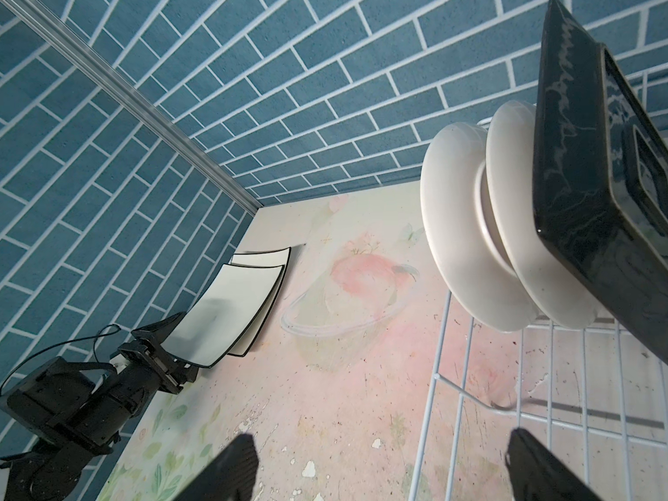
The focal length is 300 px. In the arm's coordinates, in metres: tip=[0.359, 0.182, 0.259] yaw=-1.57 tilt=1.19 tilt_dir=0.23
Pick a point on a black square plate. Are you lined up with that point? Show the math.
Black square plate: pixel (587, 183)
Spot straight below the gripper: (512, 496)
Gap right in the picture: about 0.100 m
Gap up in the picture: about 0.110 m
Picture right, in the arm's axes = (cos(yaw), sin(yaw)) = (cos(-1.57), sin(-1.57)) = (0.001, -1.000)
Picture up, in the arm's axes = (-sin(yaw), cos(yaw)) = (1.000, 0.001)
Move = gap right * picture right + gap up * picture up = 0.100 * (0.001, -1.000) + 0.110 * (1.000, 0.001) = (0.110, -0.100) m
Goal = tip + move = (0.359, 0.182) + (0.110, -0.100) = (0.469, 0.082) m
Distance to move = sqrt(0.110^2 + (-0.100)^2) = 0.149 m
Lined up (within 0.02 m)? 0.149 >= 0.02, so no
